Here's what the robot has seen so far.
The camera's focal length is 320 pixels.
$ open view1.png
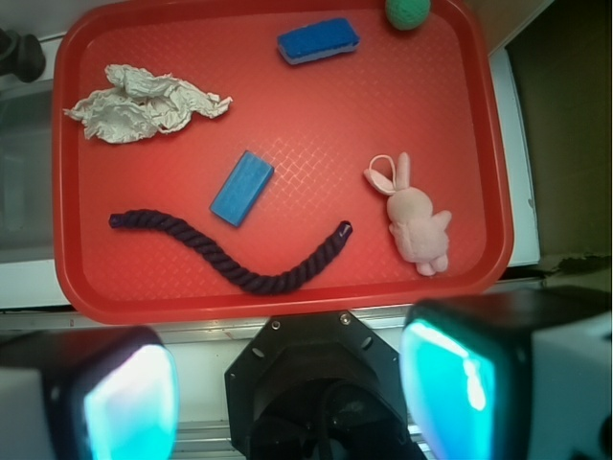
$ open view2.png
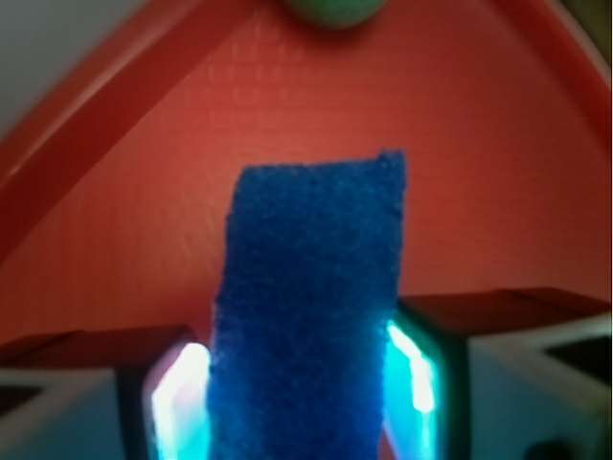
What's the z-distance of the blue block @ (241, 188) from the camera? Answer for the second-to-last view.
Around 274 millimeters
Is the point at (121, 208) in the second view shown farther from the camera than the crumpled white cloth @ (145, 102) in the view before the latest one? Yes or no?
No
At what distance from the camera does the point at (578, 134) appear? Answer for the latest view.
Around 132 millimeters
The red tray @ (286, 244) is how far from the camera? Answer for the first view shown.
Around 284 millimeters
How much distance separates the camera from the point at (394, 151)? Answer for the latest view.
Around 117 millimeters
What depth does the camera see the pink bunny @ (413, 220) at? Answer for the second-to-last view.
Around 261 millimeters
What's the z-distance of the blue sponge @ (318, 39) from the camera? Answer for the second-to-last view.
Around 278 millimeters
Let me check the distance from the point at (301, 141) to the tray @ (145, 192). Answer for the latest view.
Around 56 millimeters
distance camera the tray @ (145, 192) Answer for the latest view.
Around 105 millimeters
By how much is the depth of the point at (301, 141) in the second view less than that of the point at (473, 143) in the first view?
184 millimeters
